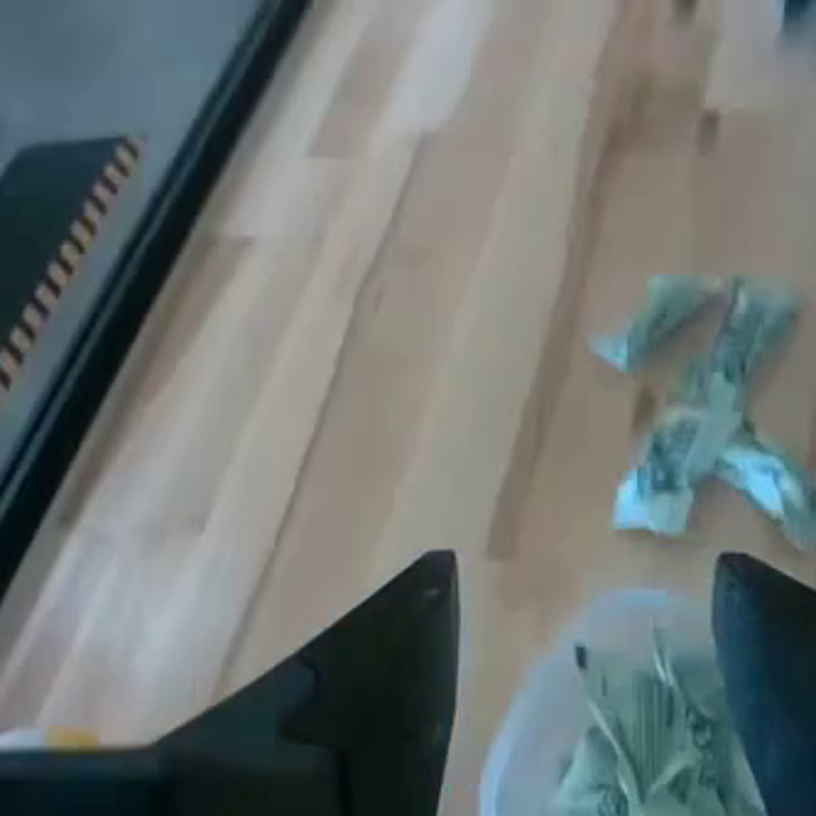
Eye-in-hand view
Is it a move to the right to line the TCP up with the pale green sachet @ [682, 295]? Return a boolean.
true
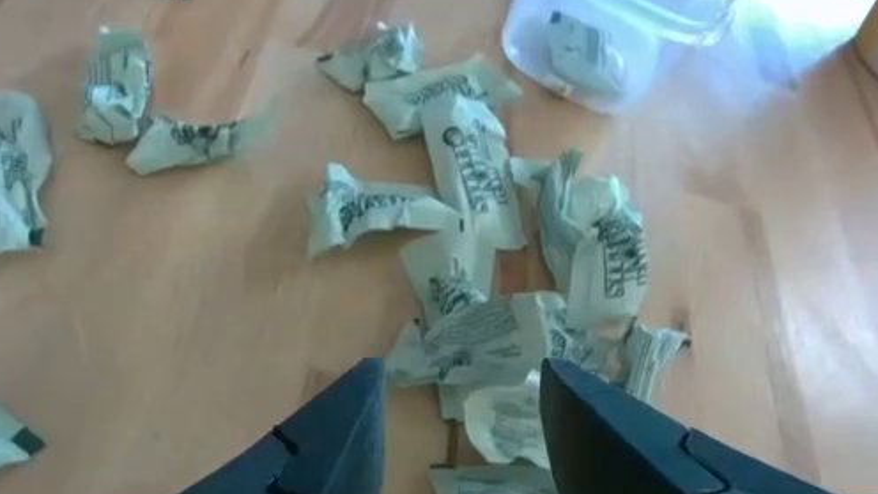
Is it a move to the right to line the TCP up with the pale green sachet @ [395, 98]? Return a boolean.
false
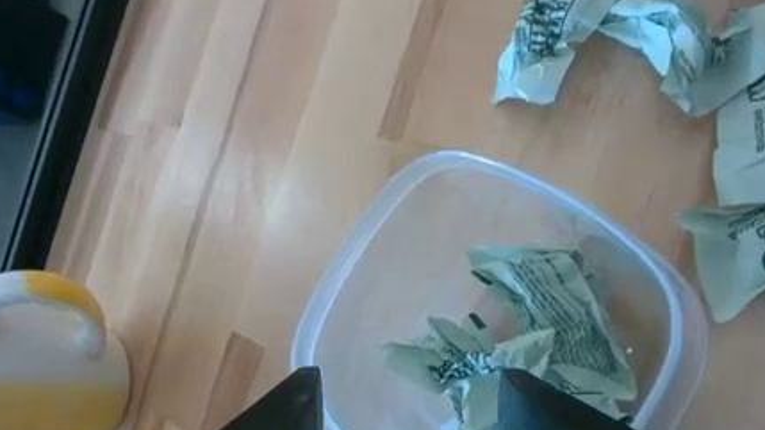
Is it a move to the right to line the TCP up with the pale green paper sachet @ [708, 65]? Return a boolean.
true
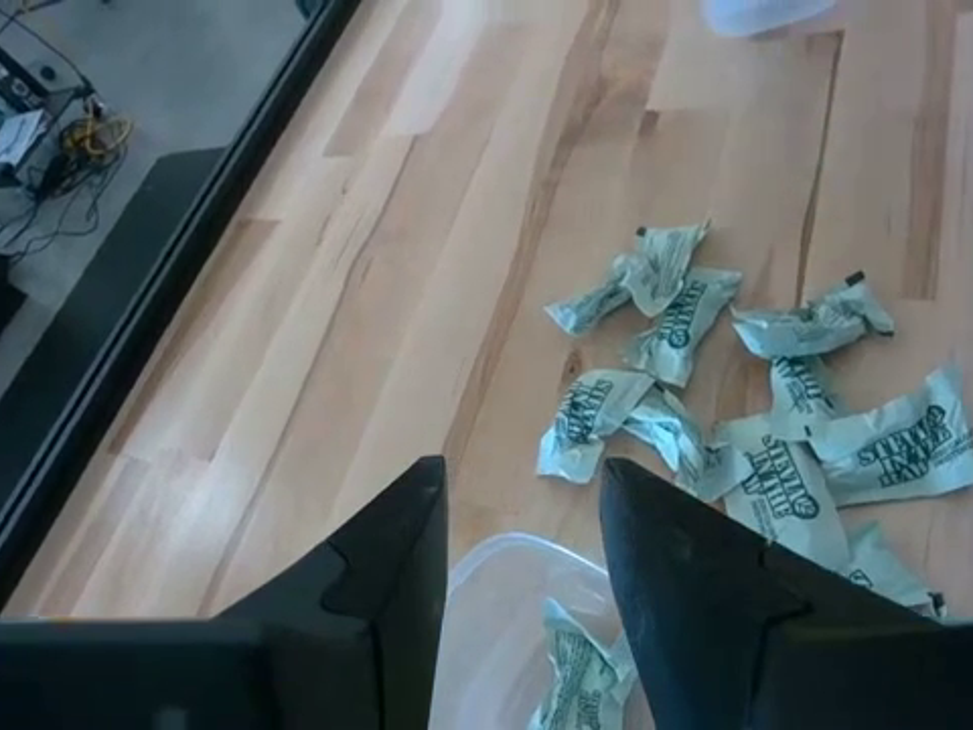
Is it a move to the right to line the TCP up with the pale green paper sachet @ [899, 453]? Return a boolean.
true
